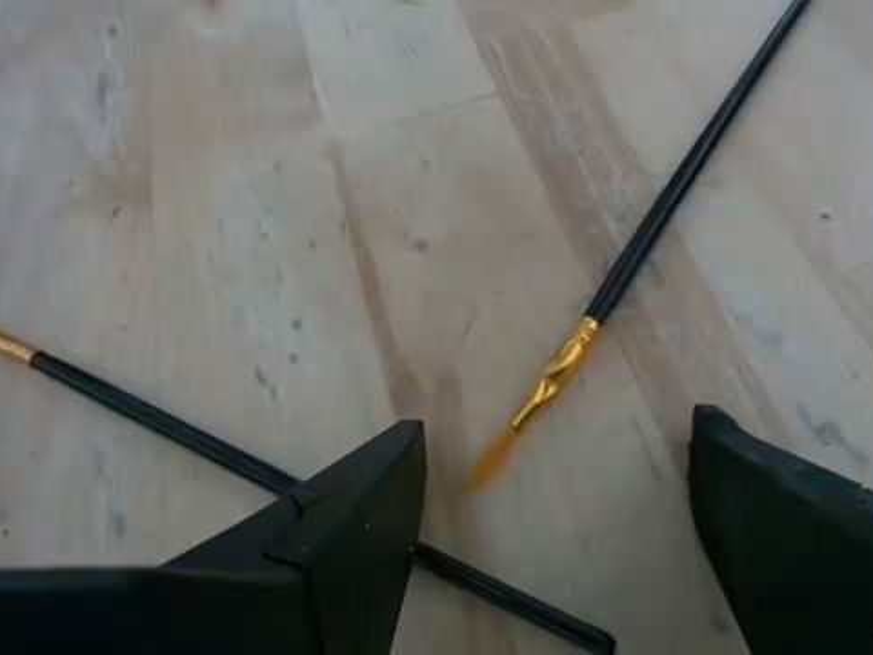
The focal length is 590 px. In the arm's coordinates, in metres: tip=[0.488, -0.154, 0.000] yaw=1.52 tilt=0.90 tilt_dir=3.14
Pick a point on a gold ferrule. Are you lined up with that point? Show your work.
Gold ferrule: pixel (568, 361)
Spot straight below the gripper: (550, 439)
Offset right in the picture ≈ 0.004 m
Offset up in the picture ≈ 0.016 m
Picture right, in the arm's axes = (cos(yaw), sin(yaw)) = (cos(1.52), sin(1.52)) = (0.051, 0.999)
Picture up, in the arm's axes = (-sin(yaw), cos(yaw)) = (-0.999, 0.051)
Move = offset right * picture right + offset up * picture up = 0.004 * (0.051, 0.999) + 0.016 * (-0.999, 0.051) = (-0.016, 0.005) m
New position = tip + move = (0.488, -0.154) + (-0.016, 0.005) = (0.472, -0.149) m
Distance to move = sqrt((-0.016)^2 + 0.005^2) = 0.017 m
Lined up (within 0.02 m)? 0.017 < 0.02, so yes
